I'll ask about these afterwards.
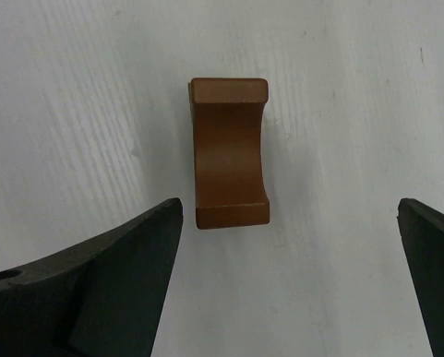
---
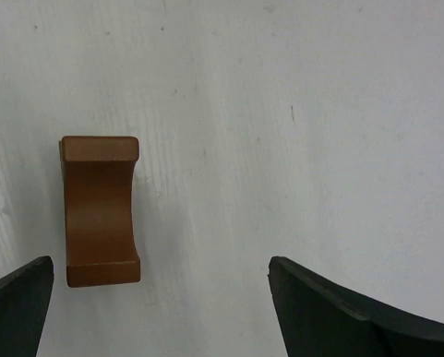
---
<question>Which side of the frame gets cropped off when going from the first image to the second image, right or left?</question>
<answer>left</answer>
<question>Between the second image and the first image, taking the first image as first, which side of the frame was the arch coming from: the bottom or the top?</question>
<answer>the top</answer>
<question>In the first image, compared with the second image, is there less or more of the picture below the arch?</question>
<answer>more</answer>
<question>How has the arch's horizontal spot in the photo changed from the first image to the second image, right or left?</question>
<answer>left</answer>
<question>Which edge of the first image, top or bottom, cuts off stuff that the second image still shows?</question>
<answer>top</answer>
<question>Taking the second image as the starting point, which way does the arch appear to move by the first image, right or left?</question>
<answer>right</answer>
